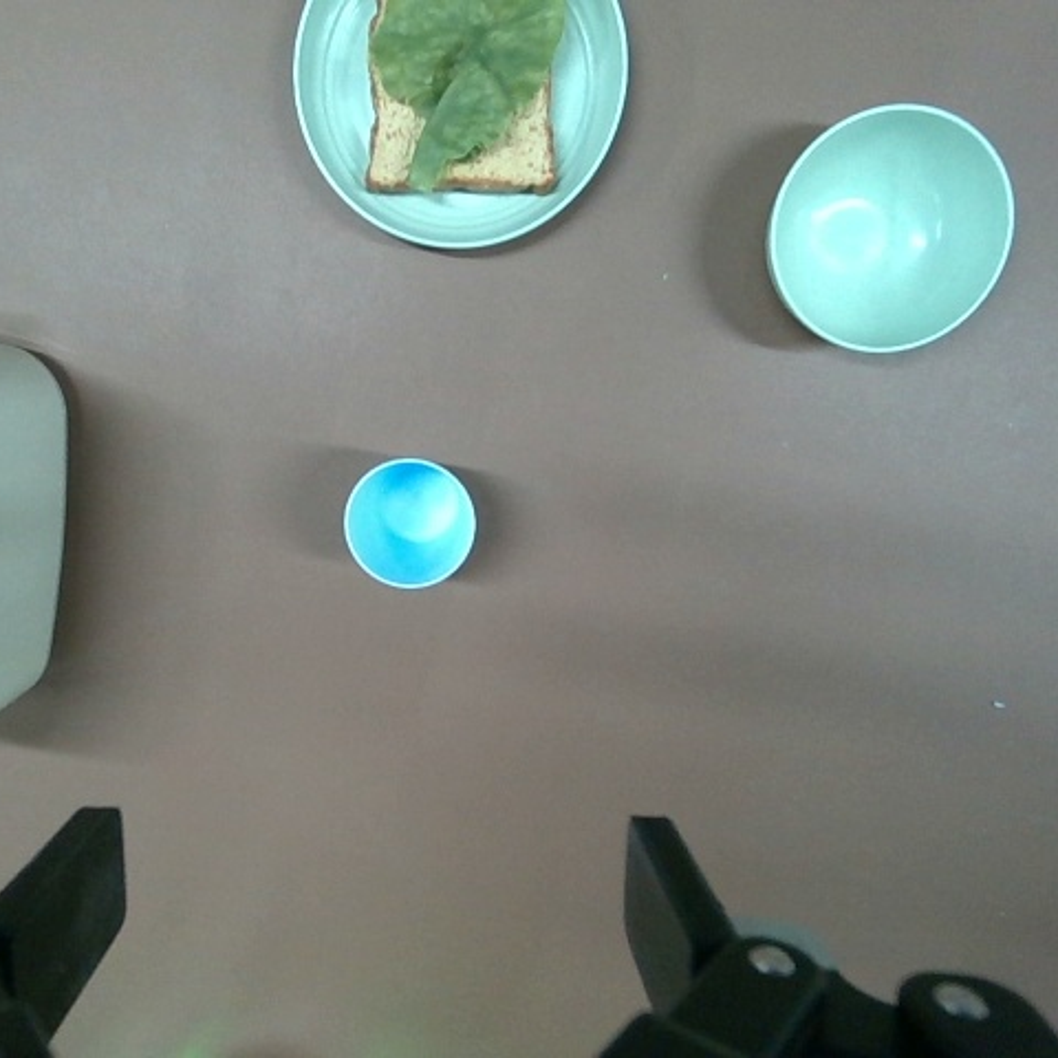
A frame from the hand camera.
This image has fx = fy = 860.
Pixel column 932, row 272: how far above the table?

0.9 in

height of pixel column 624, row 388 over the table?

0.0 in

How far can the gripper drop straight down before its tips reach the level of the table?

16.8 in

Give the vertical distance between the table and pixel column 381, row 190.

0.7 in

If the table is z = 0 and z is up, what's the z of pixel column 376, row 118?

0.8 in

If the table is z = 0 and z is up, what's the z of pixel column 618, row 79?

0.8 in

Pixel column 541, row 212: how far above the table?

0.7 in

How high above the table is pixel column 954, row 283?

1.4 in

